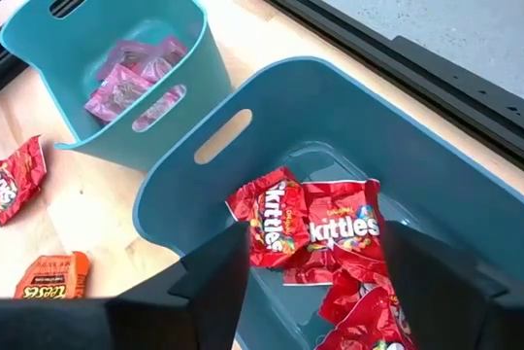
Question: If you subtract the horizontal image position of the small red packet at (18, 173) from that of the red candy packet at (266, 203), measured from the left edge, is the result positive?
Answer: yes

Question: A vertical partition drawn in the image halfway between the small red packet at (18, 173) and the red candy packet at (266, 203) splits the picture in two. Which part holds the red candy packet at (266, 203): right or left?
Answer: right

